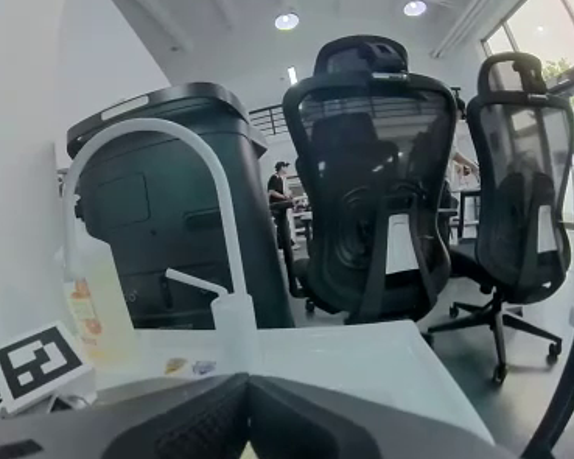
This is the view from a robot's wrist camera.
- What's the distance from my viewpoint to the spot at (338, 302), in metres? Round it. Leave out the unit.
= 0.65
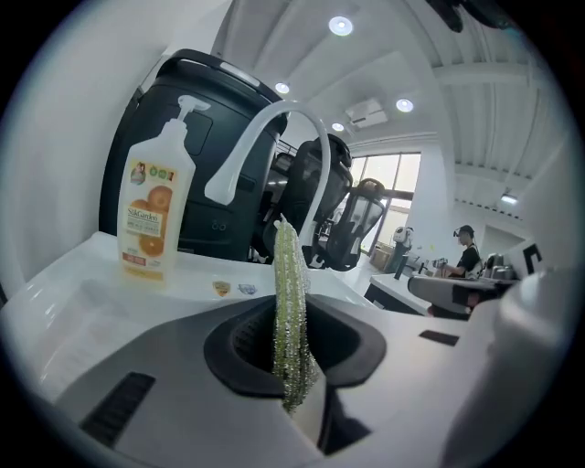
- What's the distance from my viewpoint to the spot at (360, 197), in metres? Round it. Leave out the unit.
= 1.03
